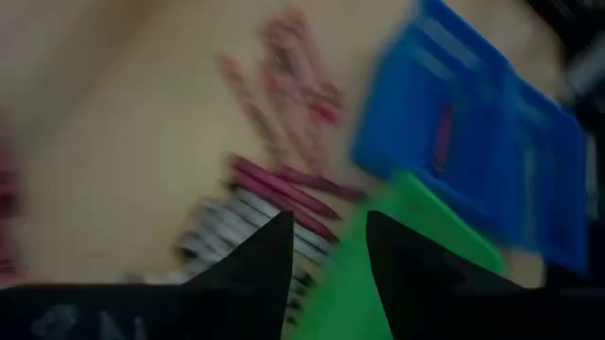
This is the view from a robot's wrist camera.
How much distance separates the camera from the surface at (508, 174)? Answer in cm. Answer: It's 24.5 cm away.
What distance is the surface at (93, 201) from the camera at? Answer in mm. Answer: Around 171 mm.
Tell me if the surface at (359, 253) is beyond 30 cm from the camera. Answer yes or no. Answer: No
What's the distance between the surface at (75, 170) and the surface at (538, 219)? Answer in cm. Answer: 39.6 cm
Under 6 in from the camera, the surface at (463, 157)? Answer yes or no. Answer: No
